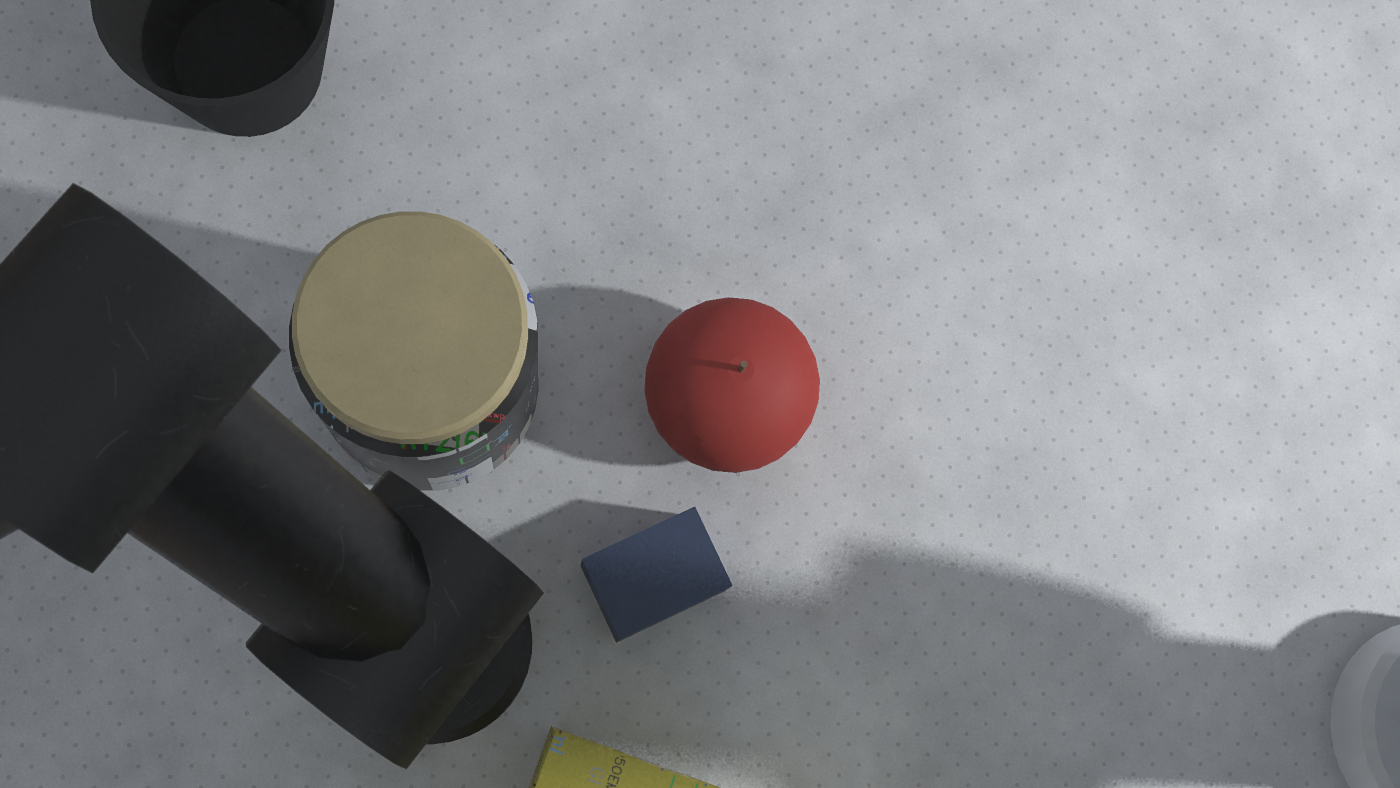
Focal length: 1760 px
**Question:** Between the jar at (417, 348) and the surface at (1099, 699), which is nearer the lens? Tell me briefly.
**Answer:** the jar at (417, 348)

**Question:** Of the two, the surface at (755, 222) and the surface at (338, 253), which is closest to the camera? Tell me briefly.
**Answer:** The surface at (338, 253), it seems.

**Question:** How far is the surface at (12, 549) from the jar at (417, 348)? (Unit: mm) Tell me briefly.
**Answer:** Roughly 211 mm.

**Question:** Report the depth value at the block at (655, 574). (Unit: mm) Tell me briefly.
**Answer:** Estimated at 683 mm.

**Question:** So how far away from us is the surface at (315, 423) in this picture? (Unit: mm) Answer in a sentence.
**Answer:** It's roughly 713 mm from the lens.

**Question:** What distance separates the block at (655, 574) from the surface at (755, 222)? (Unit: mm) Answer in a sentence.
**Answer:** The distance is about 160 mm.

